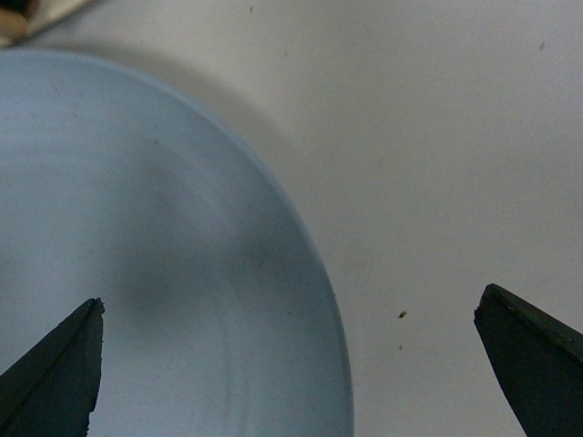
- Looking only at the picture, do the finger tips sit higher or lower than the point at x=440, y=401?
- higher
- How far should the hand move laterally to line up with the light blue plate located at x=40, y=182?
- left: 80 millimetres
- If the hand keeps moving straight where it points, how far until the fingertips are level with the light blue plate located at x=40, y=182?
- 74 millimetres
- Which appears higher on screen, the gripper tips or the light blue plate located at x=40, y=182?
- the light blue plate located at x=40, y=182
